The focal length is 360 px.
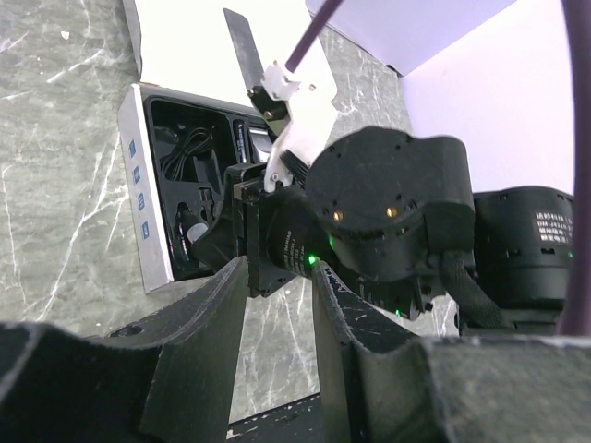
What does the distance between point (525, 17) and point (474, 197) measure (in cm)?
84.1

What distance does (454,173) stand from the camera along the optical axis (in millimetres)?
137

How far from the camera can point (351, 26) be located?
84.1 cm

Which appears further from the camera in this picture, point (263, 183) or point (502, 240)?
point (263, 183)

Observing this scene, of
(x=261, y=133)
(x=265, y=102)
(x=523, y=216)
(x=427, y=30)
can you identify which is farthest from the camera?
(x=427, y=30)

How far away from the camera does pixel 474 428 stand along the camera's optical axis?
0.096ft

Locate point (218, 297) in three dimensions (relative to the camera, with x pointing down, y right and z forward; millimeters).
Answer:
(20, -21, 100)

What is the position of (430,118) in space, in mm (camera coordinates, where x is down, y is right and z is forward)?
(-278, 360, 947)

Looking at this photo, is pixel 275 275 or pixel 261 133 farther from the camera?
pixel 261 133

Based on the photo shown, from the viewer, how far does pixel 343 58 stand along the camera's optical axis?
80.5 centimetres

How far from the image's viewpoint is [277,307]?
1.538 ft

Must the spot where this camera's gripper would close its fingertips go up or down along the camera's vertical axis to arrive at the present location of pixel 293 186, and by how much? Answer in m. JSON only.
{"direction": "up", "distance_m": 0.043}

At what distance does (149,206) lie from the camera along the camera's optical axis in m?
0.342

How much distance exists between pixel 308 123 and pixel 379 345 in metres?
0.184

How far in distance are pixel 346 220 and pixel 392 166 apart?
0.029 metres

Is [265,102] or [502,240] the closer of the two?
[502,240]

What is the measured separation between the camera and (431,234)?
155 mm

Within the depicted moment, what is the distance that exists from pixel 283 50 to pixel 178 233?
0.368m

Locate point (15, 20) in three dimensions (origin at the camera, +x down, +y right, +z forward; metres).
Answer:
(-0.206, -0.282, 0.363)

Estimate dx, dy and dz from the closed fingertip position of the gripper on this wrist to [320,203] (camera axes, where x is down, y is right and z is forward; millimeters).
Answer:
(-26, 17, 2)

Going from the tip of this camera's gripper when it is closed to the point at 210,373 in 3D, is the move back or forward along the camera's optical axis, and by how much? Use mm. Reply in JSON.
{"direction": "back", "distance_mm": 61}

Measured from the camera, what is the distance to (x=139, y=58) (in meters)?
0.366

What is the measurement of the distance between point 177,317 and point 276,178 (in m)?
0.162

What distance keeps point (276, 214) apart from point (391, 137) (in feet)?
0.364

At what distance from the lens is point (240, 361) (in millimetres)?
411

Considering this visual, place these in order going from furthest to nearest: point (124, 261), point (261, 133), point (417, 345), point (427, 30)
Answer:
point (427, 30)
point (261, 133)
point (124, 261)
point (417, 345)

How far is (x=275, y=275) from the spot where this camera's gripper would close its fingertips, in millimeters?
120
